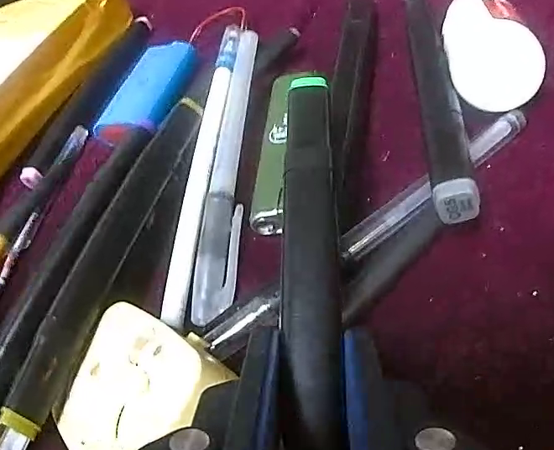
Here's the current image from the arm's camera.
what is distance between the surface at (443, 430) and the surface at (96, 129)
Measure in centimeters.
22.0 centimeters

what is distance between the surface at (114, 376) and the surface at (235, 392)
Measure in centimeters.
4.9 centimeters

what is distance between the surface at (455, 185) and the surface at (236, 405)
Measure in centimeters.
8.5 centimeters

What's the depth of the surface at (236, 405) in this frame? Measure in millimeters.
93 millimeters

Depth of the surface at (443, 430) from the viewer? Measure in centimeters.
8.3 centimeters

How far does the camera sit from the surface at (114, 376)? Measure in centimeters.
13.0 centimeters

